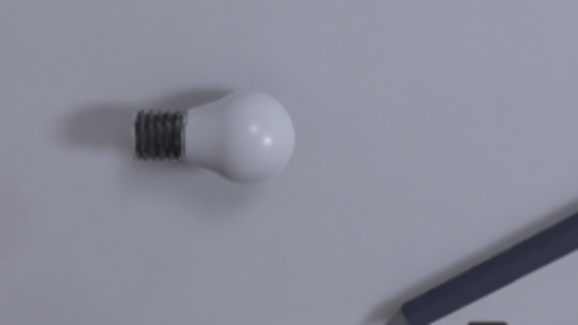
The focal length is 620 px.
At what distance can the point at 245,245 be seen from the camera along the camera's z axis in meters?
0.240

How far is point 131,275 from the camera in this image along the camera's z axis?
9.72 inches

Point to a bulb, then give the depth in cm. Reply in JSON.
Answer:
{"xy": [219, 136], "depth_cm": 18.5}

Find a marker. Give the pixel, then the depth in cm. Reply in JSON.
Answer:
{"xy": [550, 245], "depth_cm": 23.2}

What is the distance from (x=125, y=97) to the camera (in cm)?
20.5

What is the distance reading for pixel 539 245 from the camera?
0.766 ft
